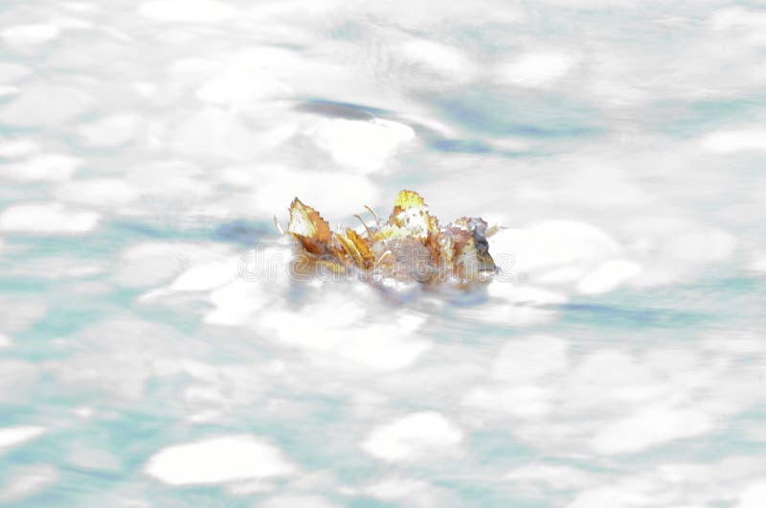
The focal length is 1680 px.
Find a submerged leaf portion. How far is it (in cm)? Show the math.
Pixel: (398, 245)
Edges: (287, 232), (488, 253)
Apparent size = sqrt((488 - 287)^2 + (253 - 232)^2) = 202 px
Real size ≈ 14.0 cm
Depth = focal length * real size / apparent size = 1680 * 14.0 / 202 = 116.4 cm
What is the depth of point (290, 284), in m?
1.157
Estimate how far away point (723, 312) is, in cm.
112.8
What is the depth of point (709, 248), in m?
1.210
